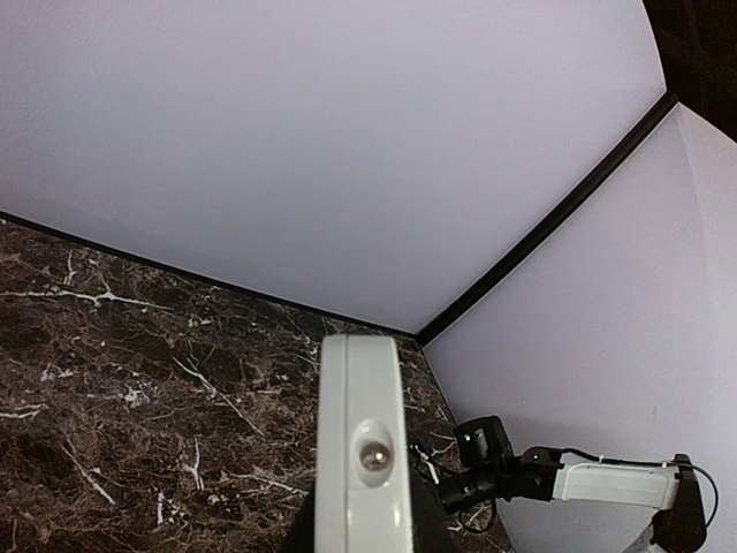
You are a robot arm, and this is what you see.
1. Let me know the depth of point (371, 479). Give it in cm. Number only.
6.0
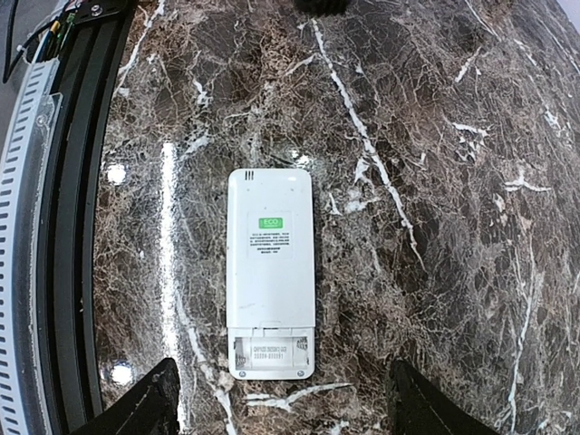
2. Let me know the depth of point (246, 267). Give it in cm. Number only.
18.7
